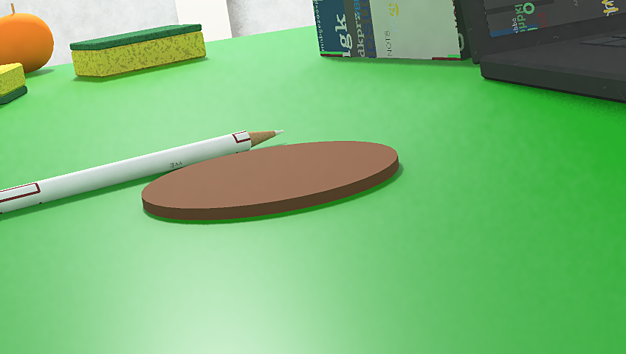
Depth to the coaster @ (270, 180), please.
Answer:
35.3cm.
Please compare the point at (599, 60) and the sponge @ (137, 50) and say which is nearer to the camera.
Answer:
The point at (599, 60).
How much distance lies between the point at (342, 2) and the point at (599, 60), point to point?
Answer:
28.9cm.
